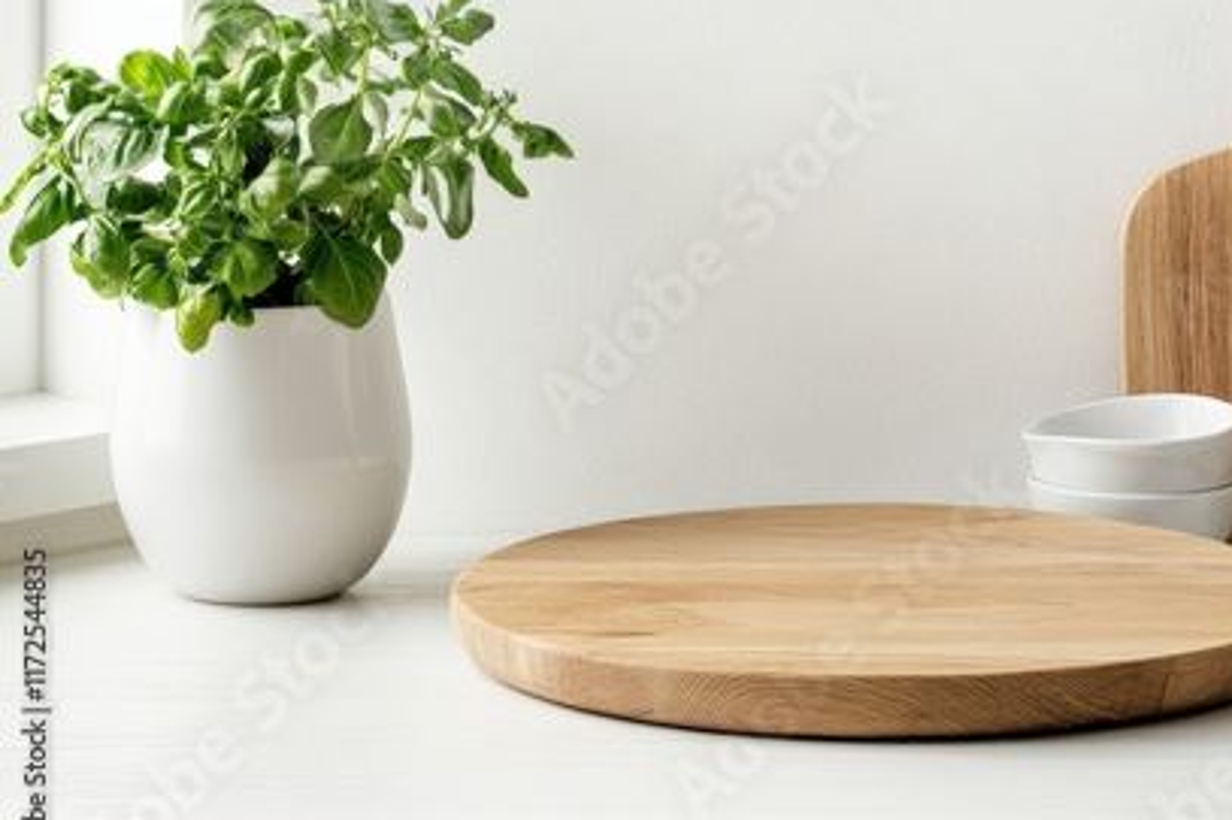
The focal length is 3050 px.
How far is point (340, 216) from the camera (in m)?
1.484
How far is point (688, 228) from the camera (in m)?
1.660
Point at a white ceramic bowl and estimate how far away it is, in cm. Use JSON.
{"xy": [1139, 443], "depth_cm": 154.0}
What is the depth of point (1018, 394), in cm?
166.6
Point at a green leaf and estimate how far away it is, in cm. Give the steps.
Position in the image: (346, 279)
Edges: (328, 237), (364, 322)
Size in the image = √((364 - 328)² + (322 - 237)²) = 92 px
True size ≈ 4.4 cm
Depth = focal length × true size / size in the image = 3050 × 4.4 / 92 = 145.9 cm
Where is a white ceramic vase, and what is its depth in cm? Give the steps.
Position in the image: (261, 452)
Edges: (116, 482), (407, 425)
Size in the image = √((407 - 116)² + (482 - 425)²) = 297 px
True size ≈ 14.3 cm
Depth = focal length × true size / size in the image = 3050 × 14.3 / 297 = 146.9 cm
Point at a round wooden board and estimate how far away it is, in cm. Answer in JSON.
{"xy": [882, 621], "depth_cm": 136.1}
